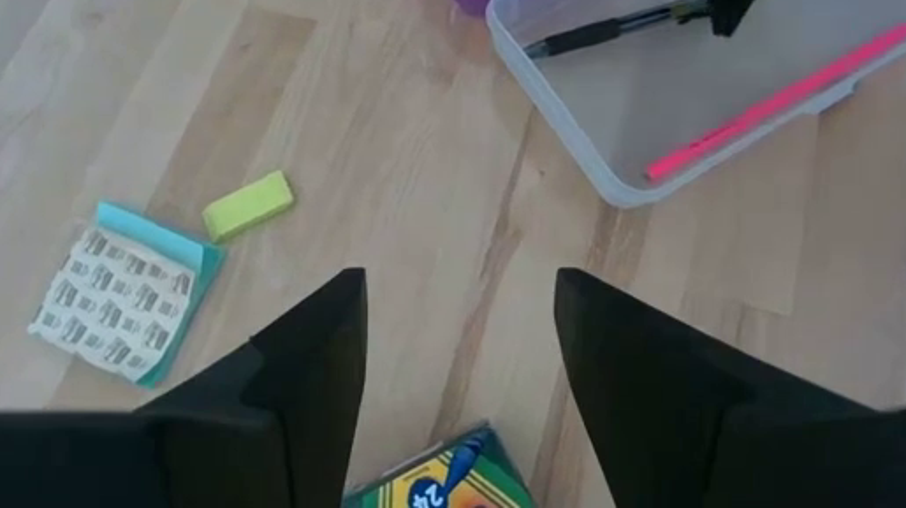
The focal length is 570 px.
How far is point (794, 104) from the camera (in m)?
0.29
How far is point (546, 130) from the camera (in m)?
0.30
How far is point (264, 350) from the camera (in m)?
0.07
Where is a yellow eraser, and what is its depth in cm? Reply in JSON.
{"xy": [257, 201], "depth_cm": 30.1}
